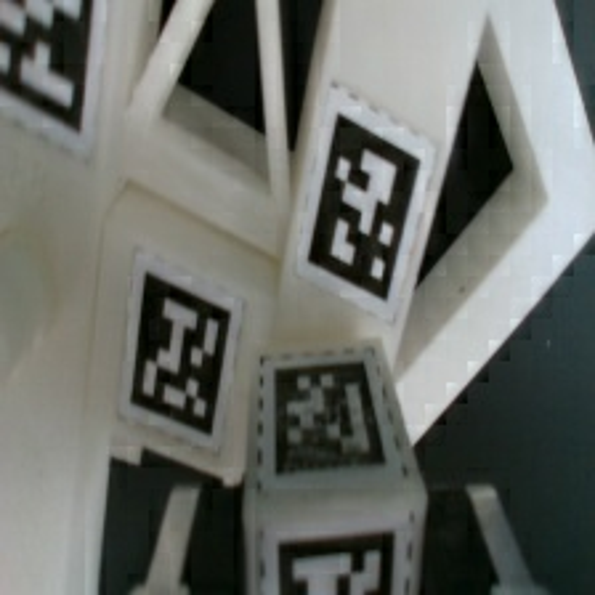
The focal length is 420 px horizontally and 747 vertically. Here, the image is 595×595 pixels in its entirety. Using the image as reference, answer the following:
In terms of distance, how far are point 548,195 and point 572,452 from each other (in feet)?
0.352

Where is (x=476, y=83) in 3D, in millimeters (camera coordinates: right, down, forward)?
(76, -51, 184)

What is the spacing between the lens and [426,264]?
0.202 m

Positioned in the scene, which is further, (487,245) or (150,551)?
(150,551)

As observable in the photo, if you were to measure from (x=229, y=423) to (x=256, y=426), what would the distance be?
0.109 ft

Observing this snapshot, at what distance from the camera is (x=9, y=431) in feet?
0.324

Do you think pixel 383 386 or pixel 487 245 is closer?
pixel 383 386

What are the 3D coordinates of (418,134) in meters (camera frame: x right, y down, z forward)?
(0.025, -0.019, 0.089)

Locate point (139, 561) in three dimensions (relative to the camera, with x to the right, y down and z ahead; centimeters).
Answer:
(-9.1, 8.5, 23.6)

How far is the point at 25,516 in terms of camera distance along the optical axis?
0.341ft

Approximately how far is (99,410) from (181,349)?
0.85 inches

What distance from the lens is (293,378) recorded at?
7.8 cm

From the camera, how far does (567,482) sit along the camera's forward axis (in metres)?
0.234

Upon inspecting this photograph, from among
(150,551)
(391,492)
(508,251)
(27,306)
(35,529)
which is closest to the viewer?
(391,492)

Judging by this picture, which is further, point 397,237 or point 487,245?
point 487,245

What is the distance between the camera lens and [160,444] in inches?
4.04

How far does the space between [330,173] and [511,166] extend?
0.138 meters

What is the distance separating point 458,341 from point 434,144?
0.103 metres

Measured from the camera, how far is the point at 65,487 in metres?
0.103

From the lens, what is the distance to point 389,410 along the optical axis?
0.240 feet

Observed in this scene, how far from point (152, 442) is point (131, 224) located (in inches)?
1.21

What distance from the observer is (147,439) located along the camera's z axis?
102 millimetres

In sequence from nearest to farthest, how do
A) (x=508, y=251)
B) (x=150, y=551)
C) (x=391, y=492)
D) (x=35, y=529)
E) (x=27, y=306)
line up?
1. (x=391, y=492)
2. (x=27, y=306)
3. (x=35, y=529)
4. (x=508, y=251)
5. (x=150, y=551)
